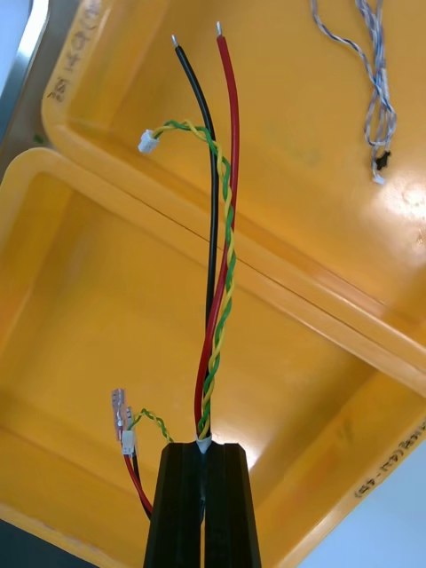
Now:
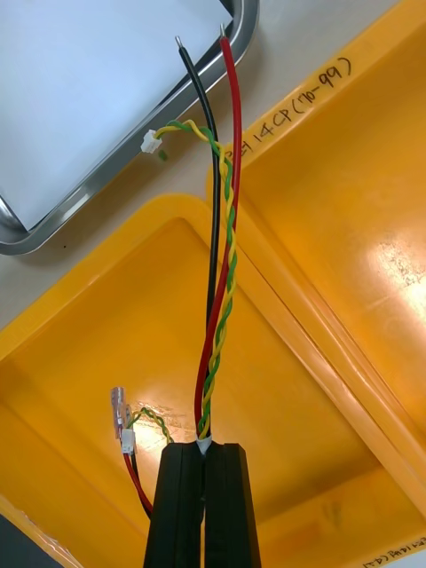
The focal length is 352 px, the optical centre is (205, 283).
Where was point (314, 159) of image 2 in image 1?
[169, 81]
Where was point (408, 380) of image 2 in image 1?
[363, 265]
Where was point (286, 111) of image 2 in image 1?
[82, 30]
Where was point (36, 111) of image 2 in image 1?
out of view
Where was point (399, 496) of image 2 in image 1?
[400, 387]
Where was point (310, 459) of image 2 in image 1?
[304, 385]
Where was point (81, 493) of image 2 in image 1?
[100, 492]
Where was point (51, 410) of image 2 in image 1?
[43, 419]
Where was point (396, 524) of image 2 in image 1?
[400, 414]
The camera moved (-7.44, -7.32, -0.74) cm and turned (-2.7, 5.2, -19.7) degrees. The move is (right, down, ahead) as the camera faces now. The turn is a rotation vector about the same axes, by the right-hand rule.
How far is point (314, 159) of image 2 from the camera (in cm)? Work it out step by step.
Match in image 1: (169, 81)
Lens distortion: small
Corrected for the turn = (169, 81) rotated by (2.7, -5.2, 19.7) degrees = (211, 52)
Disparity in y = 52 - 159 = -107 px
Pixels from centre = 52 - 283 = -231 px
Depth = (focal length · move down - pixels from centre · move ahead) / disparity = (352 · (-7.32) - (-231) · (-0.74)) / (-107) = (-2576.64 - 170.94) / (-107) = -2747.58 / (-107) = 25.7 cm
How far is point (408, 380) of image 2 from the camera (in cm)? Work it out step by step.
Match in image 1: (363, 265)
Lens distortion: small
Corrected for the turn = (363, 265) rotated by (2.7, -5.2, 19.7) degrees = (326, 297)
Disparity in y = 297 - 380 = -83 px
Pixels from centre = 297 - 283 = 14 px
Depth = (focal length · move down - pixels from centre · move ahead) / disparity = (352 · (-7.32) - 14 · (-0.74)) / (-83) = (-2576.64 - (-10.36)) / (-83) = -2566.28 / (-83) = 30.9 cm
